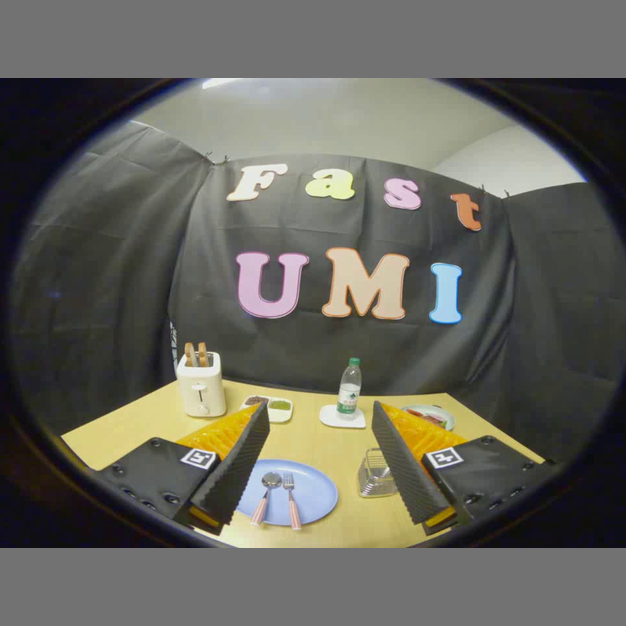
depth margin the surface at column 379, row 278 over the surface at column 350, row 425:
285mm
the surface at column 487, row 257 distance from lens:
787mm
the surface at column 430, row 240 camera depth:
811mm
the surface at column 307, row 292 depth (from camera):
845mm
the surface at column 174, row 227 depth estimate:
808mm
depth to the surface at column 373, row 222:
823mm
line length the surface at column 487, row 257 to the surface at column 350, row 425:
1088mm
